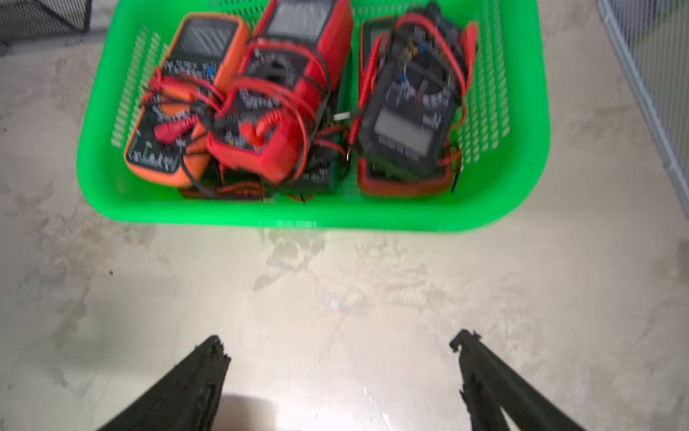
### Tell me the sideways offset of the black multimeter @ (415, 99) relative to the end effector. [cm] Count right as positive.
5.5

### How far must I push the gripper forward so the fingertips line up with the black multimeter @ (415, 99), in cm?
14.1

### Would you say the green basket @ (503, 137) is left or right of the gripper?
right

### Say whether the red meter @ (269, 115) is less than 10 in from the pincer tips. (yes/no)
yes

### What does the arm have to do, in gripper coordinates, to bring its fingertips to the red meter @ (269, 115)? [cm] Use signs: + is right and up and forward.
[-5.3, 6.9, 12.2]

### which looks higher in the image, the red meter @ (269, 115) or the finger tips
the red meter @ (269, 115)

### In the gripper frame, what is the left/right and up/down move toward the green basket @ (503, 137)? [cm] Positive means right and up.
[11.7, 5.6]

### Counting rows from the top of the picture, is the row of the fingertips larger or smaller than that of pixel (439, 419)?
smaller

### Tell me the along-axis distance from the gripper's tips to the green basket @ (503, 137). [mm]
118

